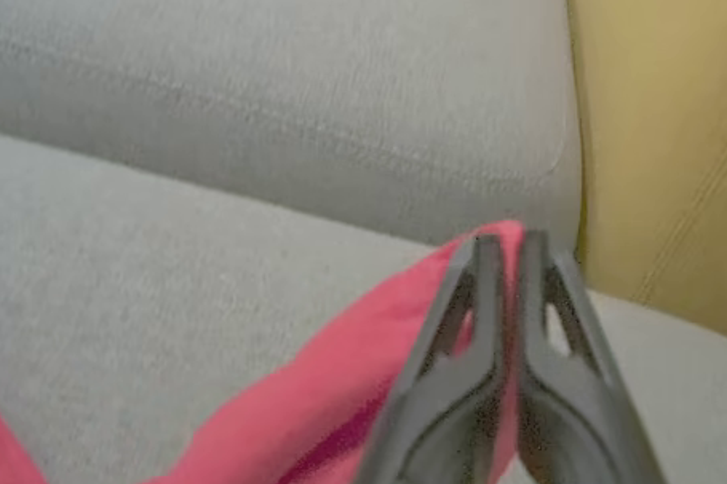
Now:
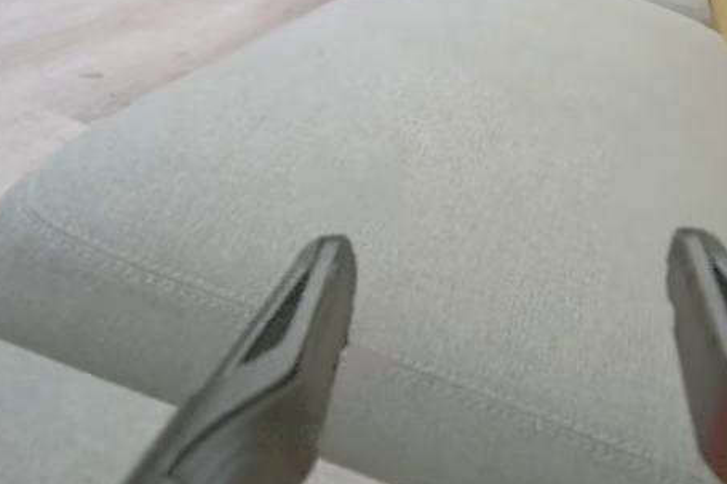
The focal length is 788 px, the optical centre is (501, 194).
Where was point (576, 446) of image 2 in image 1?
[318, 142]
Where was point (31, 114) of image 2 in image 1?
out of view
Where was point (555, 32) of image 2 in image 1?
out of view
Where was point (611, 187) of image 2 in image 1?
out of view
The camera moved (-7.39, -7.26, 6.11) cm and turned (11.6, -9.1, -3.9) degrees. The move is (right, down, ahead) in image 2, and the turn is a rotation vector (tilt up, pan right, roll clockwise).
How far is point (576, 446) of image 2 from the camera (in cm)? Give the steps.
Match in image 1: (318, 142)
Lens distortion: small
Corrected for the turn = (318, 142) rotated by (-11.6, 9.1, 3.9) degrees = (444, 294)
Shift in y = 294 - 446 = -152 px
Pixels from centre = 294 - 194 = 100 px
Depth = (focal length * move down - pixels from centre * move ahead) / shift = (788 * (-7.26) - 100 * 6.11) / (-152) = (-5720.88 - 611) / (-152) = -6331.88 / (-152) = 41.7 cm
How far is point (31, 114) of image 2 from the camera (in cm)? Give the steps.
Match in image 1: out of view, so can't triangulate
Depth by eye: about 112.6 cm
